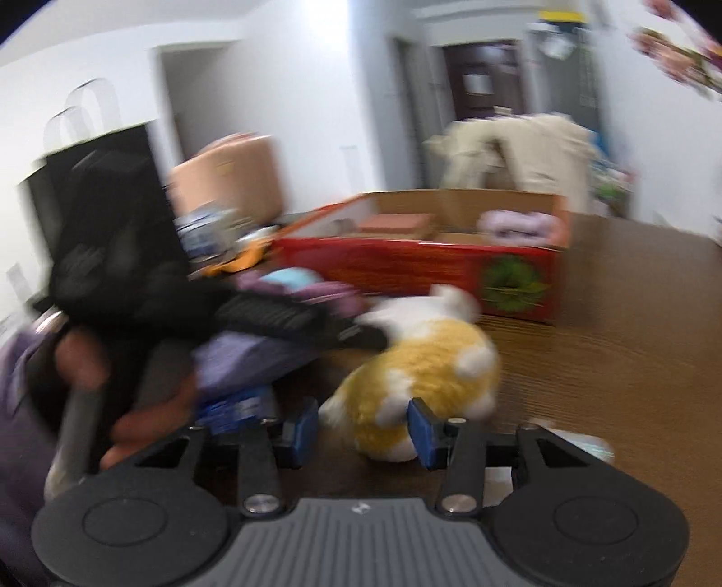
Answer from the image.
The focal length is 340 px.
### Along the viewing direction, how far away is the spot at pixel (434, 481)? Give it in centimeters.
17.3

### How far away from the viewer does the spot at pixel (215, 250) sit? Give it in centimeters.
69.7

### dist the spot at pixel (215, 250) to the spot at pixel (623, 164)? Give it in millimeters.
2291

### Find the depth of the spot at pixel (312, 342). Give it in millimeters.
147

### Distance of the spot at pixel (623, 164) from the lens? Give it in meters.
1.458

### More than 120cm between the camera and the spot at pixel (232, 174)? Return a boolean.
false

